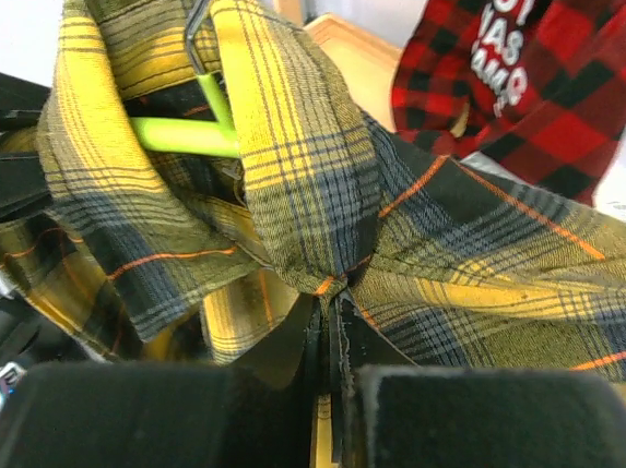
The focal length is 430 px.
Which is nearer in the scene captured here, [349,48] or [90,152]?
[90,152]

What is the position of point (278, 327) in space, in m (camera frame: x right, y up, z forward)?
(-0.008, -0.022, 0.101)

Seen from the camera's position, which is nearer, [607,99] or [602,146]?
[607,99]

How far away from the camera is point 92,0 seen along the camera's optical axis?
0.405ft

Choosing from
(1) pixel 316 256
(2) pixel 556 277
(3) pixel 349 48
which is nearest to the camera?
(1) pixel 316 256

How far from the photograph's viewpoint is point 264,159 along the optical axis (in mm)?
108

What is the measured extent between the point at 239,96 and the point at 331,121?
0.94 inches

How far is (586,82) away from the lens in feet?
0.838

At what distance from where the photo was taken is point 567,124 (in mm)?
283

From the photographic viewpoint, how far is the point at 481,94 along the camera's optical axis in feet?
1.959

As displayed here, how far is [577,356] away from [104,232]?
0.598 ft

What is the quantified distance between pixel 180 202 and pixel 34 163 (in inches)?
2.19

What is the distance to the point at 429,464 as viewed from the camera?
0.029 metres

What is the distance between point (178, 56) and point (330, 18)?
815 mm

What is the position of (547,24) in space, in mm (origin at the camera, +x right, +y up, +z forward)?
(179, 160, 317)

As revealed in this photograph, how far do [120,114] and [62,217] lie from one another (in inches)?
1.95

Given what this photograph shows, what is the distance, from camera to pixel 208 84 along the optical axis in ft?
0.386

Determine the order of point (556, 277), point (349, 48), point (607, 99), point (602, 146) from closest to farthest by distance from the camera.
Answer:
1. point (556, 277)
2. point (607, 99)
3. point (602, 146)
4. point (349, 48)

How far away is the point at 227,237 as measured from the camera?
0.165 meters

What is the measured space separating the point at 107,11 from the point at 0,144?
0.283ft

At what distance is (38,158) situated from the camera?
154 mm

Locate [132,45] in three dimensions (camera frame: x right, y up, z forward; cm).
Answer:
(-5.5, 5.8, 13.2)
